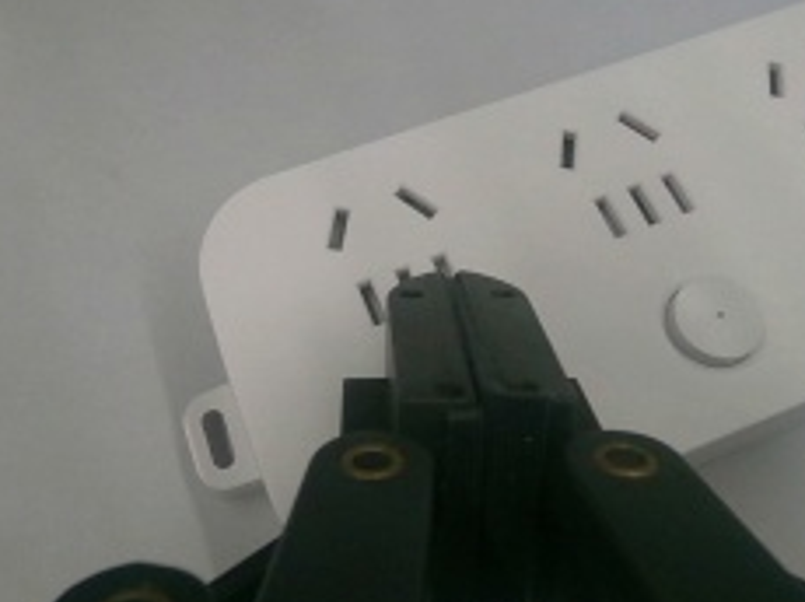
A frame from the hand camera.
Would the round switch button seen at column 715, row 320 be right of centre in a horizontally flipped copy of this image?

No

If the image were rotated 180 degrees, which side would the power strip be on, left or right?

Left

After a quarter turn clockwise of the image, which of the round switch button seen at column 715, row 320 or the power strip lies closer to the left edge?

The round switch button

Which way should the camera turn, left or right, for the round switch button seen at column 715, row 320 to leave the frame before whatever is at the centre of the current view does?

Left

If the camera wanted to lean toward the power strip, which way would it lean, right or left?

Right

